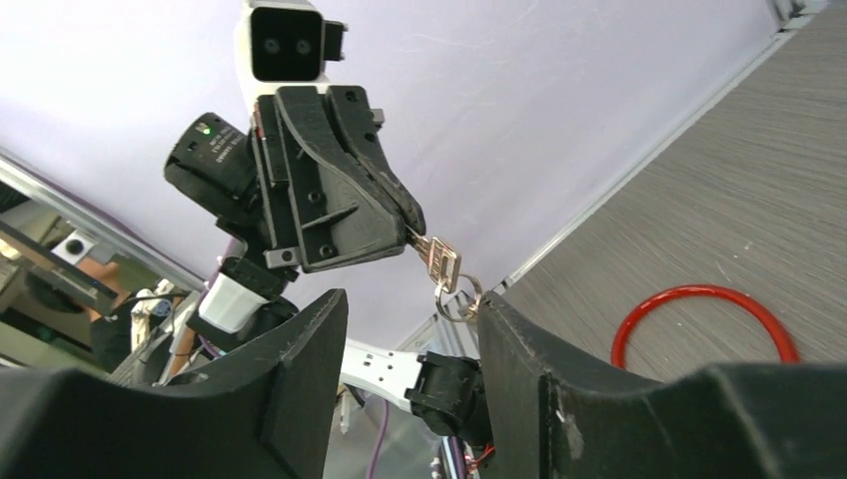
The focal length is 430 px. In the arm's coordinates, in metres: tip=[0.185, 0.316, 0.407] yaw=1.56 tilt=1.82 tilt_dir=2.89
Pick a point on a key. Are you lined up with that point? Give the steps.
Key: pixel (442, 259)
Where the gripper would land if lowered straight down: below the picture
Offset right in the picture ~ 0.015 m
Offset up in the picture ~ 0.011 m
Picture right, in the arm's axes = (cos(yaw), sin(yaw)) = (cos(1.56), sin(1.56)) = (0.011, 1.000)
Picture up, in the arm's axes = (-sin(yaw), cos(yaw)) = (-1.000, 0.011)
Move = offset right * picture right + offset up * picture up = 0.015 * (0.011, 1.000) + 0.011 * (-1.000, 0.011) = (-0.011, 0.015) m
Goal = tip + move = (0.185, 0.316) + (-0.011, 0.015) = (0.174, 0.331) m
Distance to move = sqrt((-0.011)**2 + 0.015**2) = 0.019 m
Lined up (within 0.02 m)? 0.019 < 0.02, so yes
